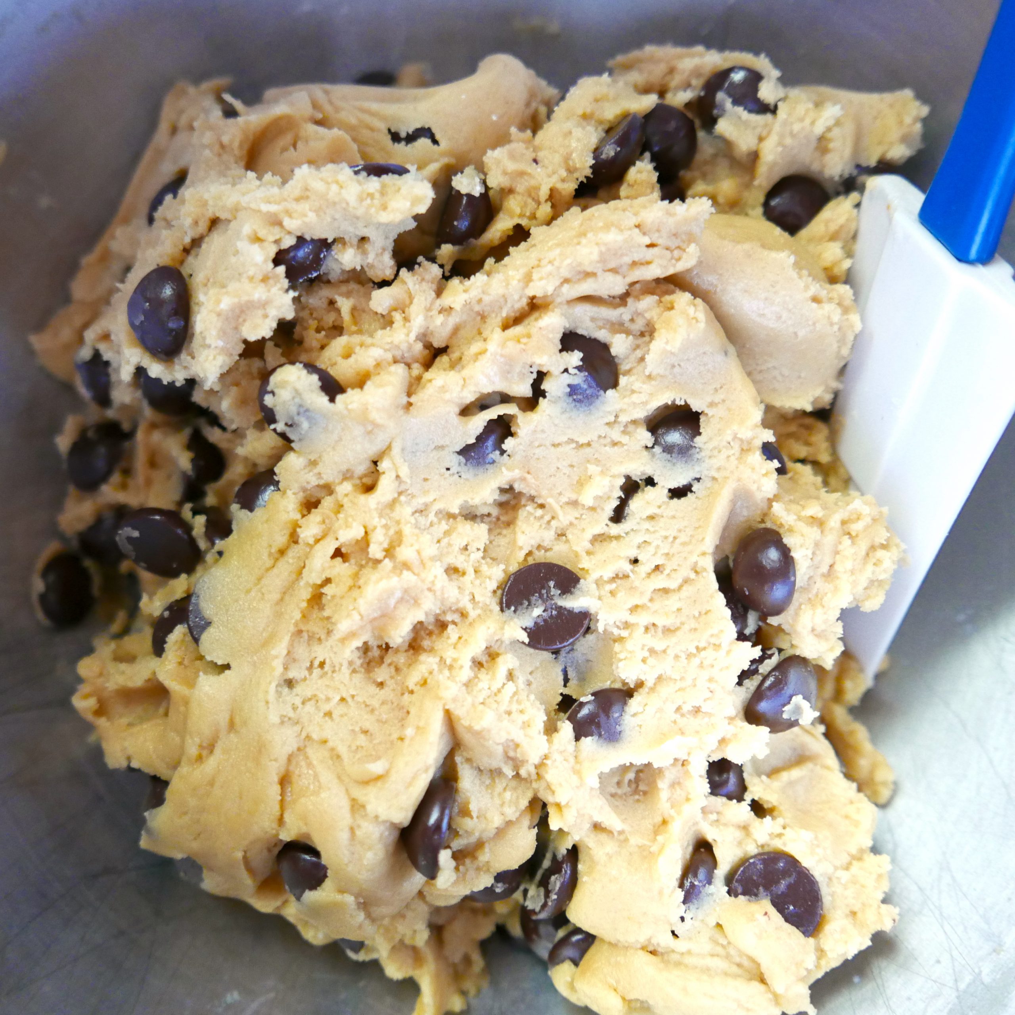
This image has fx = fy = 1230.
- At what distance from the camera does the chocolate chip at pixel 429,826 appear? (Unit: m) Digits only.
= 0.130
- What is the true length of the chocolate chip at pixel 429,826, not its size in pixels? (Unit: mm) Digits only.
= 10
